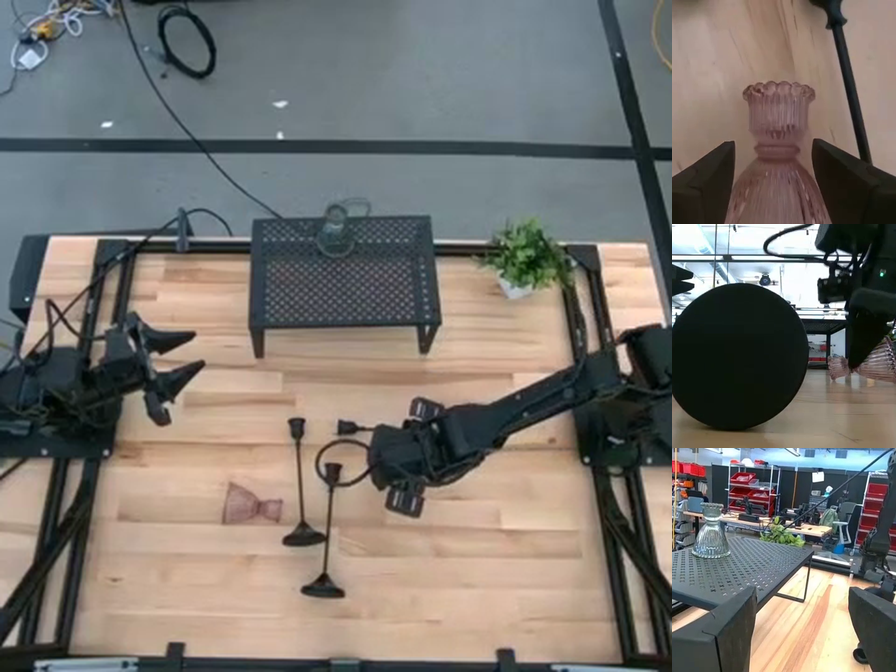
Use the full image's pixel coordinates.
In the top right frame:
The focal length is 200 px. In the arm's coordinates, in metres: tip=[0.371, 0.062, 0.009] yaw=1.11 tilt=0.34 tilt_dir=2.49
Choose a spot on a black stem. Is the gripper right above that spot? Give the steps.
Black stem: at (848, 93)
Going straight down, the gripper lands at: (775, 147)
Gap right in the picture ≈ 0.049 m
Gap up in the picture ≈ 0.031 m
Picture right, in the arm's axes = (cos(yaw), sin(yaw)) = (cos(1.11), sin(1.11)) = (0.445, 0.896)
Picture up, in the arm's axes = (-sin(yaw), cos(yaw)) = (-0.896, 0.445)
Move = gap right × picture right + gap up × picture up = 0.049 × (0.445, 0.896) + 0.031 × (-0.896, 0.445) = (-0.006, 0.058) m
Target = tip + move = (0.371, 0.062) + (-0.006, 0.058) = (0.365, 0.120) m
Distance to move = √((-0.006)² + 0.058²) = 0.058 m
Lined up (within 0.02 m)? 0.058 ≥ 0.02, so no
